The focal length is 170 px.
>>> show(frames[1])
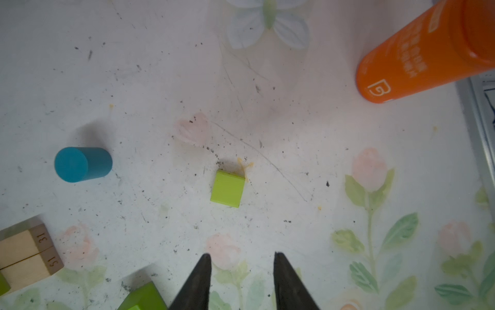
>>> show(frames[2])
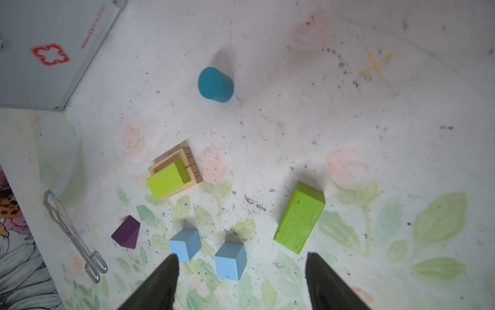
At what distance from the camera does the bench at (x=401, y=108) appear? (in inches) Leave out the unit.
6.0
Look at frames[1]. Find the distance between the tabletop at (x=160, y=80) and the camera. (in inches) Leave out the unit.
7.1
